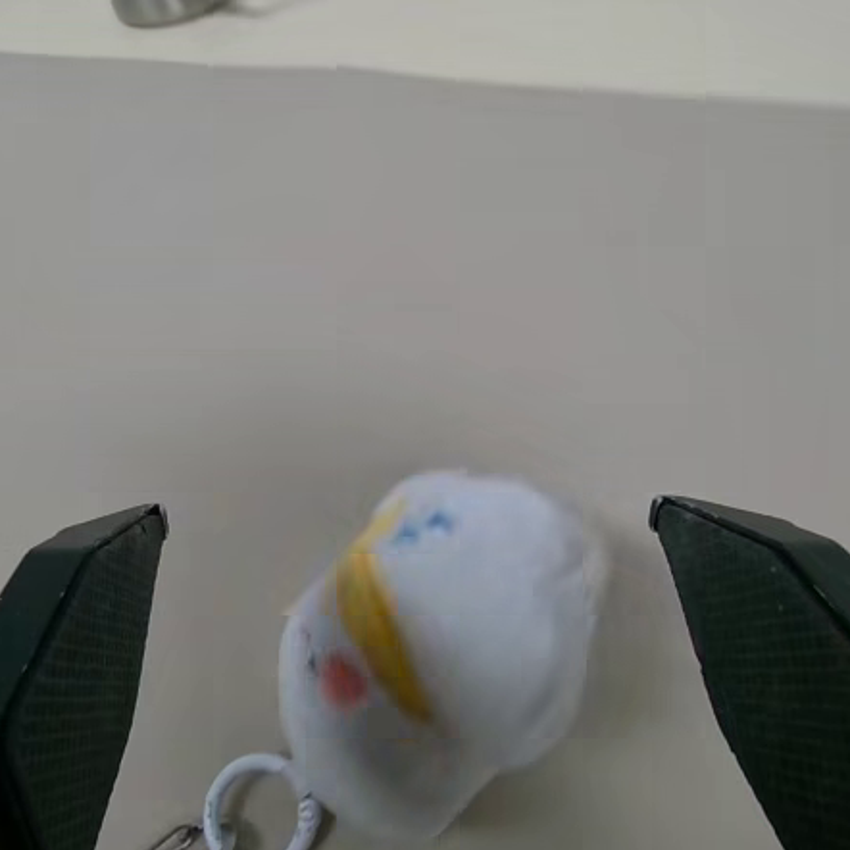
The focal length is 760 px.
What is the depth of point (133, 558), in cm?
9.4
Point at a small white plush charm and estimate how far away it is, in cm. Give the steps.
Location: (437, 652)
Opposite edges: (337, 563), (551, 745)
Apparent size = sqrt((551 - 337)^2 + (745 - 563)^2) = 281 px
Actual size ≈ 4.8 cm
Distance from the camera = focal length * actual size / apparent size = 760 * 4.8 / 281 = 13.0 cm
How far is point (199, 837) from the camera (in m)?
0.149
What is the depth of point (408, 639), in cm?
12.5
